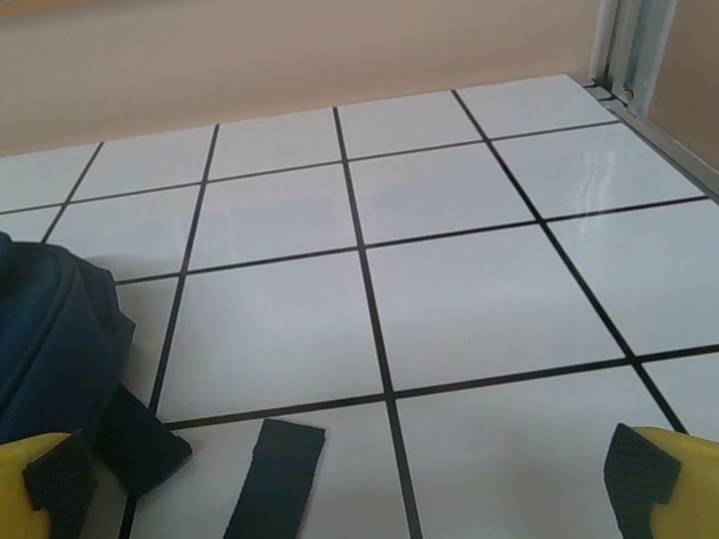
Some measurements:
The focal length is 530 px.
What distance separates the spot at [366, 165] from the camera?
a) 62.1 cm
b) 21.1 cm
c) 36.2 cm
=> c
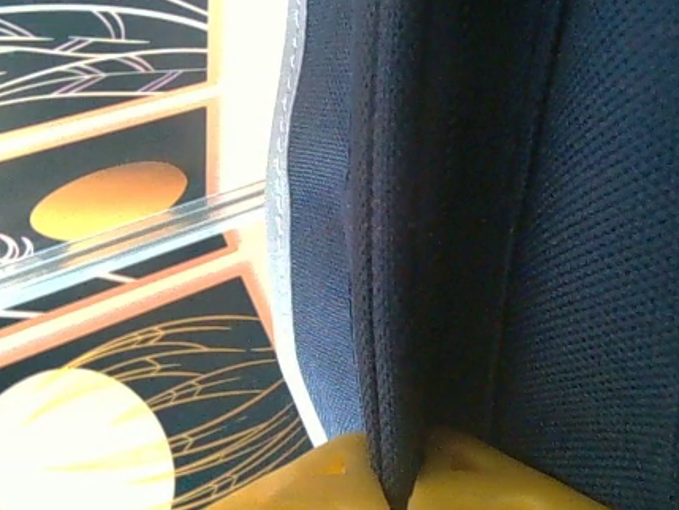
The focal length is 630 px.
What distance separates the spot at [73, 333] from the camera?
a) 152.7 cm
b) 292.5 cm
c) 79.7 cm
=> c
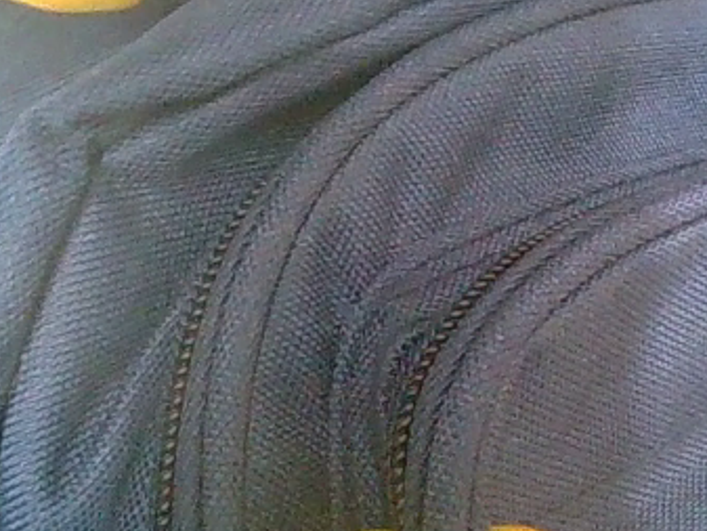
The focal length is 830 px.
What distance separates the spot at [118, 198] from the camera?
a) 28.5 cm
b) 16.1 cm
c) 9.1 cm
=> c
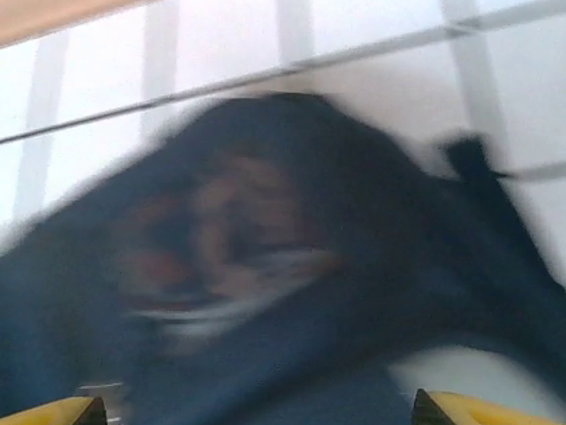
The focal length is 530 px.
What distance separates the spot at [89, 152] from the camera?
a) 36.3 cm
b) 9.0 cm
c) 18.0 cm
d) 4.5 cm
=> a
